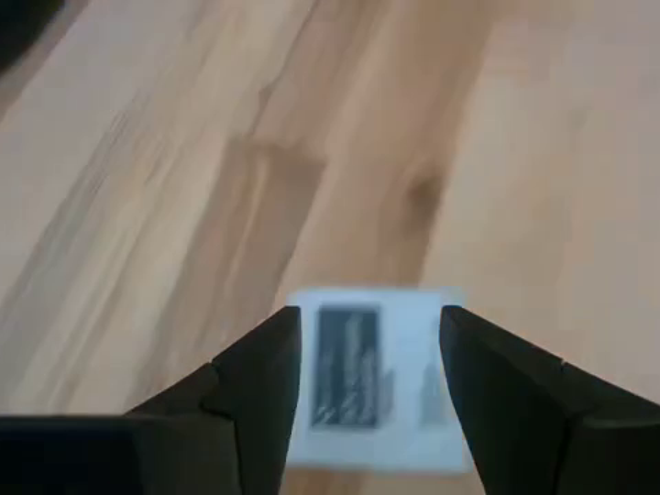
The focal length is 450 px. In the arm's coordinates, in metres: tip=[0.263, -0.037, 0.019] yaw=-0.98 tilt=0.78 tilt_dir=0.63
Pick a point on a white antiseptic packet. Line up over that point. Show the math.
White antiseptic packet: at (377, 421)
Going straight down, the gripper lands at: (370, 358)
Gap right in the picture ~ 0.002 m
Gap up in the picture ~ -0.019 m
Picture right, in the arm's axes = (cos(yaw), sin(yaw)) = (cos(-0.98), sin(-0.98)) = (0.557, -0.830)
Picture up, in the arm's axes = (-sin(yaw), cos(yaw)) = (0.830, 0.557)
Move = gap right * picture right + gap up * picture up = 0.002 * (0.557, -0.830) + (-0.019) * (0.830, 0.557) = (-0.015, -0.012) m
Goal = tip + move = (0.263, -0.037) + (-0.015, -0.012) = (0.248, -0.049) m
Length of the move = sqrt((-0.015)**2 + (-0.012)**2) = 0.019 m
Lined up to begin with (within 0.02 m)? 0.019 < 0.02, so yes
